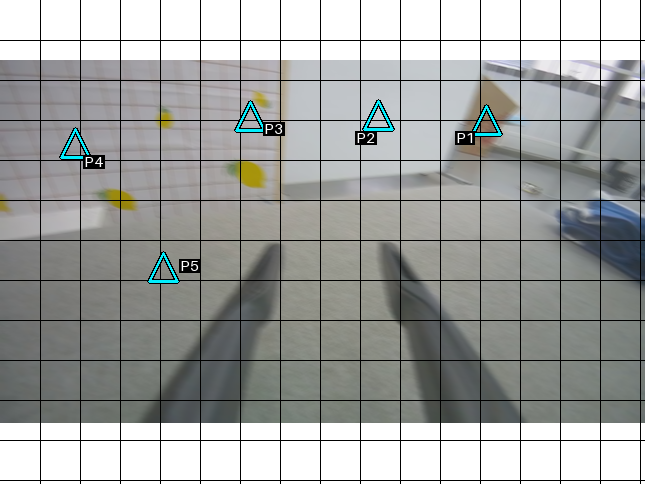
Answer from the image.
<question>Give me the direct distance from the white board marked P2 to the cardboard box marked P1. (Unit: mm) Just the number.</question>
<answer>1795</answer>
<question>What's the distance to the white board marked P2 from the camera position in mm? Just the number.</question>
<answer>1052</answer>
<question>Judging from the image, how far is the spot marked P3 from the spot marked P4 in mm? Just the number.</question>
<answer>391</answer>
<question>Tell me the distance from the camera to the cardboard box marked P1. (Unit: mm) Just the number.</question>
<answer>2211</answer>
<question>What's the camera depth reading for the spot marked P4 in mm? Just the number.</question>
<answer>507</answer>
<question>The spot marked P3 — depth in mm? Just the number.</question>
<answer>655</answer>
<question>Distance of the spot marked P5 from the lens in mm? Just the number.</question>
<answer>174</answer>
